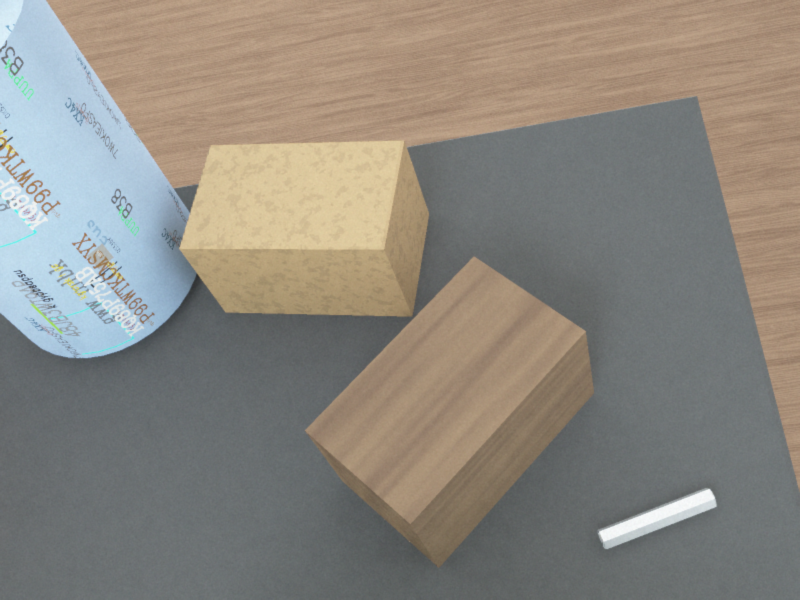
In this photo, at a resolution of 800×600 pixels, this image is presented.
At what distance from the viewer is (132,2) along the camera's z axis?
1896 millimetres

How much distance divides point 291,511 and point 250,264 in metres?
0.080

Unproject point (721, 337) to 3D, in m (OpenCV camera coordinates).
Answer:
(0.100, 0.012, 0.315)

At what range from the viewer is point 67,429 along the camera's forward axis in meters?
0.351

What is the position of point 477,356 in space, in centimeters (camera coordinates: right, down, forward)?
(2.2, 1.6, 28.5)

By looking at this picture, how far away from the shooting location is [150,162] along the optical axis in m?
0.339

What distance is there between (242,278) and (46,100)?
8.8 cm

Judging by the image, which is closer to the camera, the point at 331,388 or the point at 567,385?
the point at 567,385

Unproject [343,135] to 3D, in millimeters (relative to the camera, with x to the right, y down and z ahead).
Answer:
(-90, -261, 1610)

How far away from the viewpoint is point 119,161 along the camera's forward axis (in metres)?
0.314

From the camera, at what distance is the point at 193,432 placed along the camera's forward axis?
1.113 feet

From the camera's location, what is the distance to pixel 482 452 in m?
0.274

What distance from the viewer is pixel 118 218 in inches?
12.53

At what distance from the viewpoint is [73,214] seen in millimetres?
303

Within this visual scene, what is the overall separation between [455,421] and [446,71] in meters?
1.415

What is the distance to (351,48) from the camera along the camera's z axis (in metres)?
1.706

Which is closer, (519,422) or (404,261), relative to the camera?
(519,422)

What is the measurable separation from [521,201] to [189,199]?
0.129 m

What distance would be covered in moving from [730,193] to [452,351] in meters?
1.205

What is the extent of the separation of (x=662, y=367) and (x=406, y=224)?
93 millimetres

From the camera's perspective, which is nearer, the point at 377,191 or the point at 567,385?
the point at 567,385
